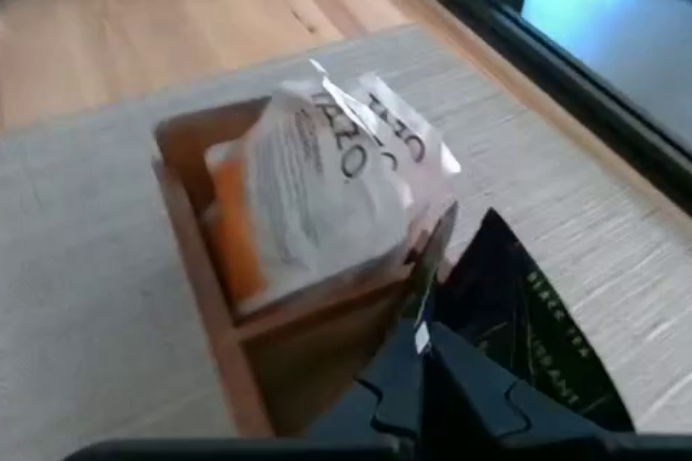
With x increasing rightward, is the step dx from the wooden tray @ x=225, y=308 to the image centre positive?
yes
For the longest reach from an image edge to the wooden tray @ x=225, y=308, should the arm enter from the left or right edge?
right
